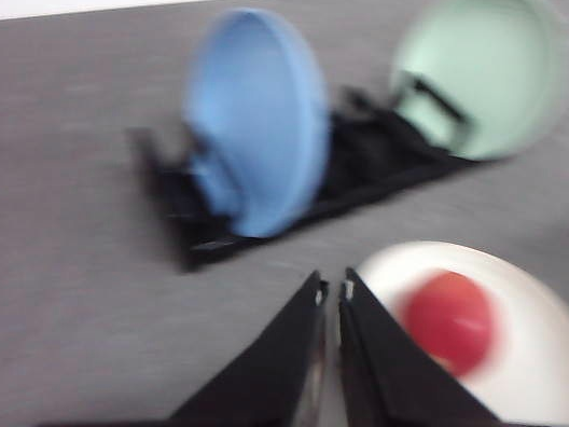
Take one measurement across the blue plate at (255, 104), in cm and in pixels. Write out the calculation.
True size ≈ 19.7 cm
Edges: (244, 9), (270, 235)
Apparent size = √((270 − 244)² + (235 − 9)²) = 227 px
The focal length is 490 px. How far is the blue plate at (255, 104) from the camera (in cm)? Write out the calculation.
Distance = focal length × true size ÷ apparent size = 490 × 19.7 ÷ 227 = 42.5 cm
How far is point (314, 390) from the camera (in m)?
0.092
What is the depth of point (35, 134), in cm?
54.1
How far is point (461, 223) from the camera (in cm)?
52.6
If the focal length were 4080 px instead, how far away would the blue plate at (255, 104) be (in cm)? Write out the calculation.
Distance = focal length × true size ÷ apparent size = 4080 × 19.7 ÷ 227 = 354.1 cm
